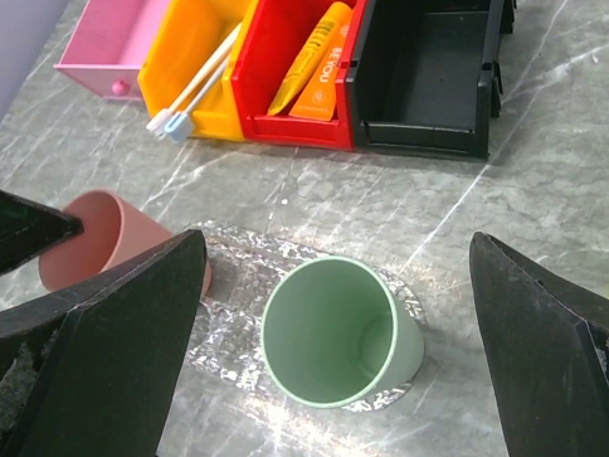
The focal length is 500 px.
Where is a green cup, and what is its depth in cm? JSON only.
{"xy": [341, 343], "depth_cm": 38.4}
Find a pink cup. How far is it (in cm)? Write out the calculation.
Location: (62, 263)
Edges: (39, 260), (138, 210)
Size in pixels = √((138 − 39)² + (260 − 210)²) = 111 px
Real size ≈ 9.0 cm
Distance = focal length × real size ÷ size in pixels = 500 × 9.0 ÷ 111 = 40.5 cm
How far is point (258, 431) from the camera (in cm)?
41.7
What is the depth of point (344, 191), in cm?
47.3
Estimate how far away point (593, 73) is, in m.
0.43
